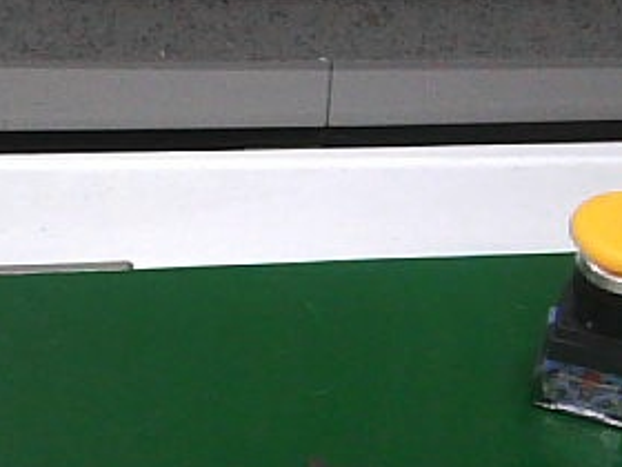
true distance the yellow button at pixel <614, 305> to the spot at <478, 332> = 7 cm
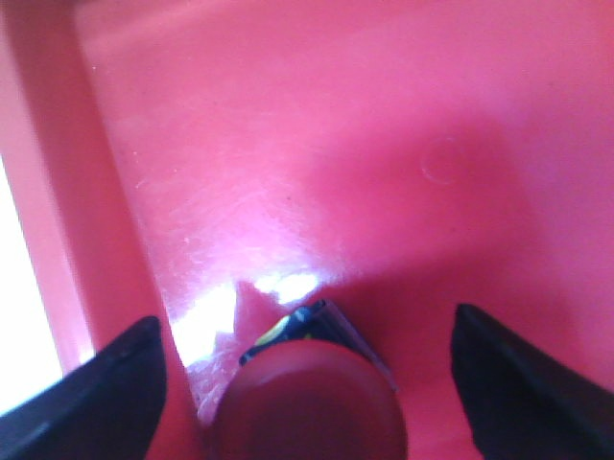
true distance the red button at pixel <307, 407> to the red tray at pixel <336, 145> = 10 cm
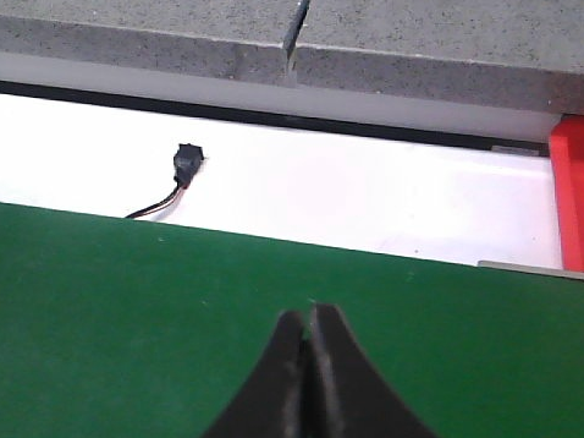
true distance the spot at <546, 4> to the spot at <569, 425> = 34 cm
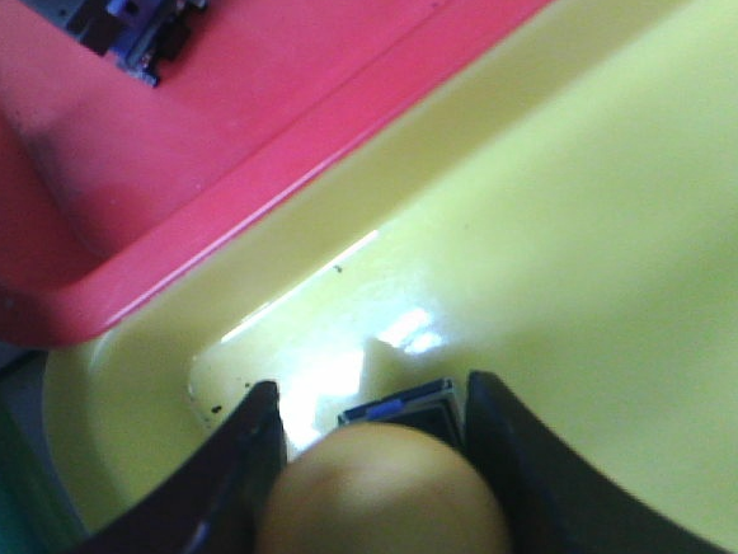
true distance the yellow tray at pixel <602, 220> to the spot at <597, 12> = 5 cm
